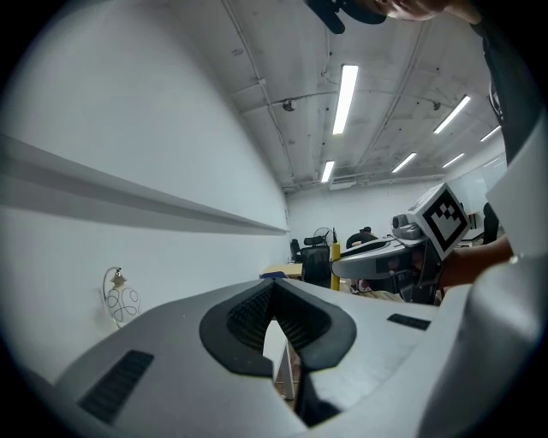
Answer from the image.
Operator: I need to know which of the spot at [294, 157] and the spot at [319, 227] is farther from the camera.
Robot: Farther: the spot at [319, 227]
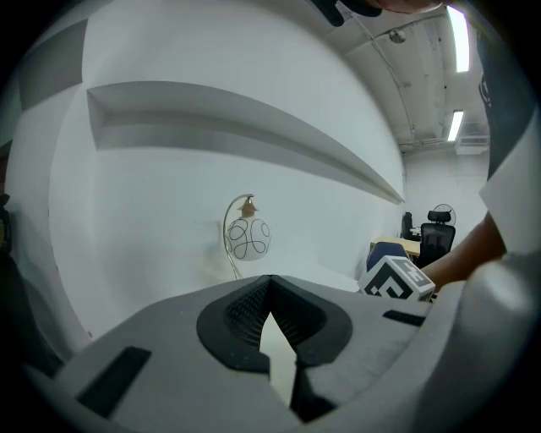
Operator: I need to know which of the spot at [237, 232] and the spot at [325, 216] is farther from the camera.
Robot: Farther: the spot at [325, 216]
